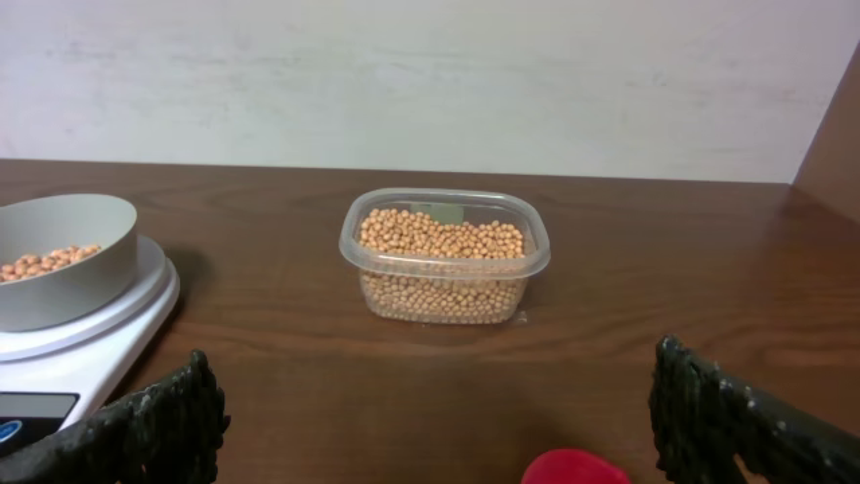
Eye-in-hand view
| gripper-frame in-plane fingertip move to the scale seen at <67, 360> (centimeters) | 23.0 to the left, 11.4 down |
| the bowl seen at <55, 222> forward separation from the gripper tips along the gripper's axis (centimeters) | 23.4 |
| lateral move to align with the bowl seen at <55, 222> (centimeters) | 28.7 to the left |
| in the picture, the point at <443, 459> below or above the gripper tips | below |
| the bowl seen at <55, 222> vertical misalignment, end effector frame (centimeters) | 5.5 down |
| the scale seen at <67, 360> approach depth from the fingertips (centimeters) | 14.5 |
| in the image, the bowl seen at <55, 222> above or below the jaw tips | above |
